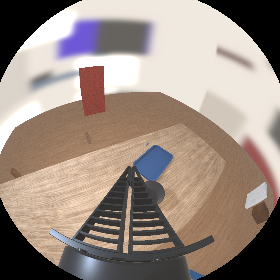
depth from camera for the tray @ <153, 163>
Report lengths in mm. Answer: roughly 455 millimetres
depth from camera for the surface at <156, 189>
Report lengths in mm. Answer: roughly 327 millimetres
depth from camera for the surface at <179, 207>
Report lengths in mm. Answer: roughly 296 millimetres
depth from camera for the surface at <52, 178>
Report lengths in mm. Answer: roughly 291 millimetres
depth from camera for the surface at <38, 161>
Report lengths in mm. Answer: roughly 1064 millimetres
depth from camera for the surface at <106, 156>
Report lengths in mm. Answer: roughly 456 millimetres
